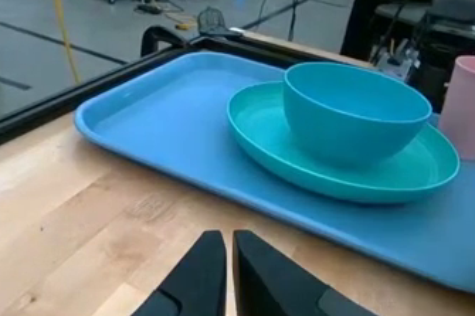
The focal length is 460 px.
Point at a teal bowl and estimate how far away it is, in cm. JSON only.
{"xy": [370, 126], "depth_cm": 41.5}
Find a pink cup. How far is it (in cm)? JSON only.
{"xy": [471, 122], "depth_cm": 51.9}
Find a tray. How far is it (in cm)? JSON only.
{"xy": [156, 119], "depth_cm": 54.0}
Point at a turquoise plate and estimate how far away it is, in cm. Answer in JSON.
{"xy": [254, 122], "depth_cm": 53.5}
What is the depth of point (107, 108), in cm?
52.4
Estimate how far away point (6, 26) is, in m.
3.293
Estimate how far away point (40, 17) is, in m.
3.539
